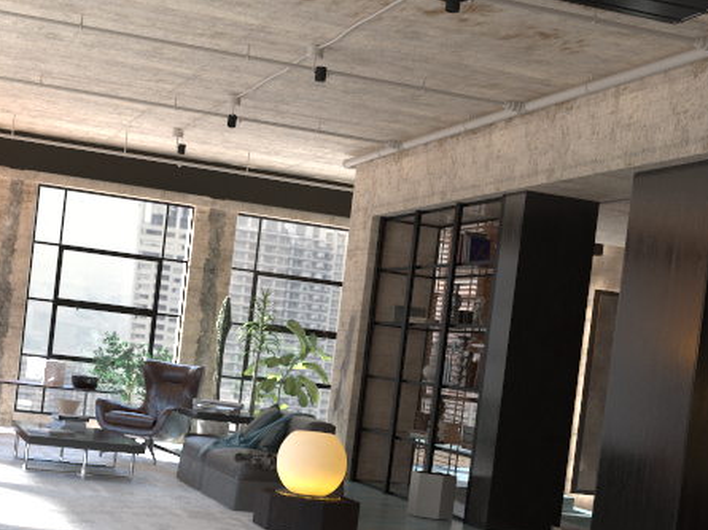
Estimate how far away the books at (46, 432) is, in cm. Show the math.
Opposite edges: (25, 430), (74, 431)
Real span ≈ 38.8 cm
Span in the image = √((74 - 25)² + (431 - 430)²) = 49 px
Focal length ≈ 1410 px
Depth = focal length × real span / span in the image = 1410 × 38.8 / 49 = 1116.5 cm
